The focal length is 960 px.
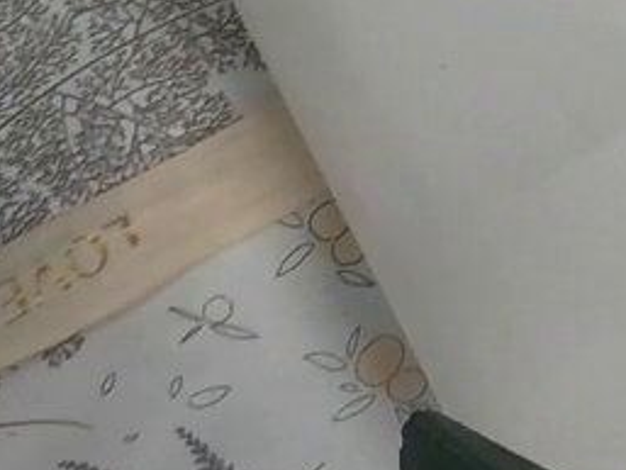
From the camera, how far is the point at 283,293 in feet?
0.711

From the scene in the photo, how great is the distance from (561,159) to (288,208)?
0.228 ft

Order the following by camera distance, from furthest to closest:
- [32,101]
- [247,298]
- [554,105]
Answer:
[247,298] → [32,101] → [554,105]

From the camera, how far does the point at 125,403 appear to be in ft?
0.693

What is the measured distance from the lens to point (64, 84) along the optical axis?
191 millimetres

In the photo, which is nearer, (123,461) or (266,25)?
(266,25)

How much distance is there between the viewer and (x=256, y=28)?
6.44 inches

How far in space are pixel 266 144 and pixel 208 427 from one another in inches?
2.60

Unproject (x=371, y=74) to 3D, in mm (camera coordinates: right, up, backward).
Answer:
(8, 25, -155)

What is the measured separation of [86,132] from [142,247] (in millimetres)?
27

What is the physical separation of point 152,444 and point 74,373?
1.01 inches

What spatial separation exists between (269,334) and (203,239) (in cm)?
2.8

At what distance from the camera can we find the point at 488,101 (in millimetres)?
153

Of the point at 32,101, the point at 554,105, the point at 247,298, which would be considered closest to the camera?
the point at 554,105

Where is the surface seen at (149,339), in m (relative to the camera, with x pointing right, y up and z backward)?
(-0.036, -0.023, -0.210)

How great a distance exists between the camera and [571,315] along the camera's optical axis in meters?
0.169

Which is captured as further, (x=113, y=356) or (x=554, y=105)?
(x=113, y=356)

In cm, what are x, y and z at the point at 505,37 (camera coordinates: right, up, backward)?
(2.7, 2.8, -14.9)

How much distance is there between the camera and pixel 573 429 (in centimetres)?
17.7

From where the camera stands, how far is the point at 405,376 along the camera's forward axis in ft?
0.758

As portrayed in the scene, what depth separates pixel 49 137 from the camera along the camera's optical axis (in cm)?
19.3

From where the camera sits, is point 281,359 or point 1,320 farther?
point 281,359

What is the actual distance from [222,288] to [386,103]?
0.072 m
